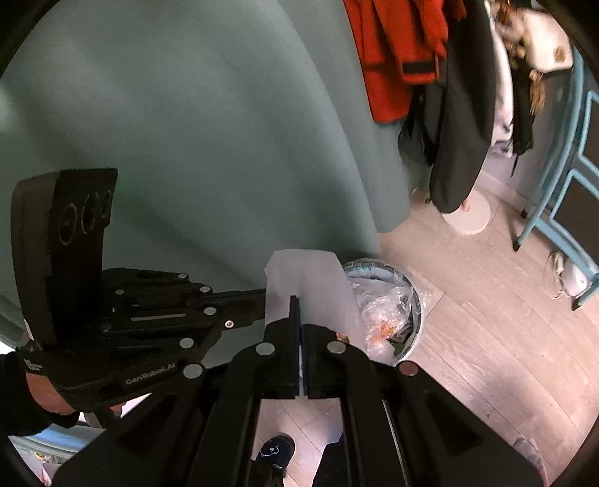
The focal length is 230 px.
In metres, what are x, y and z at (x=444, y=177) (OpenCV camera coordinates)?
(0.338, -0.162, 0.433)

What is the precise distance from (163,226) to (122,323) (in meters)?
0.207

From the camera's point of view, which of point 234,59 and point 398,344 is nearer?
point 234,59

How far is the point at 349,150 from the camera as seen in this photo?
30.4 cm

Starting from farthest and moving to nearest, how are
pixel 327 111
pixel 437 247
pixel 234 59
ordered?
pixel 437 247 → pixel 327 111 → pixel 234 59

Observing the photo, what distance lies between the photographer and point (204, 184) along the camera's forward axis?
26.0 cm

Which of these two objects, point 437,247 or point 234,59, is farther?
point 437,247

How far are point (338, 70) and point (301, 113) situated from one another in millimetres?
162

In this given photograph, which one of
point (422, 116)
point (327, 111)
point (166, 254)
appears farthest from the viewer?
point (422, 116)

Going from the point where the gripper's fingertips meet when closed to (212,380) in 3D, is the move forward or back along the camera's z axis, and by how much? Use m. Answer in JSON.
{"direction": "back", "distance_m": 0.064}

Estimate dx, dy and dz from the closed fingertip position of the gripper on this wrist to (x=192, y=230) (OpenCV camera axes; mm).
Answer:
(-140, -59, 154)

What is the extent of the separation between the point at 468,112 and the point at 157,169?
49.7cm

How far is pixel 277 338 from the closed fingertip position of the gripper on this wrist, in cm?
4.5

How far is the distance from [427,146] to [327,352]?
0.571m

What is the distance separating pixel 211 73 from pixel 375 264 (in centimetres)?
44.7

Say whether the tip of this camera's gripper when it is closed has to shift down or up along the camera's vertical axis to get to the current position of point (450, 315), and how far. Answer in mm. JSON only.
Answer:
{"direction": "down", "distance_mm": 175}

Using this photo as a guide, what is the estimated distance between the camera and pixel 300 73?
0.656ft

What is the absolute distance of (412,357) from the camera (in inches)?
22.77

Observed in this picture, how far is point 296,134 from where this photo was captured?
0.285m

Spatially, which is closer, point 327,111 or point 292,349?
point 292,349

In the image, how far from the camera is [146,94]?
0.155 m

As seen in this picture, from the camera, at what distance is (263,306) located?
13.5 centimetres

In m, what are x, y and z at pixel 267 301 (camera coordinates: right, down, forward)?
(-0.018, 0.033, 0.139)

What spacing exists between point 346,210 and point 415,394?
385 mm

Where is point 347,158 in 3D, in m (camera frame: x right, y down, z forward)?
(0.073, -0.130, 0.311)

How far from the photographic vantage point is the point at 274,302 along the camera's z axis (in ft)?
0.448

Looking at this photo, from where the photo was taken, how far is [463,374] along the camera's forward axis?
0.475 meters
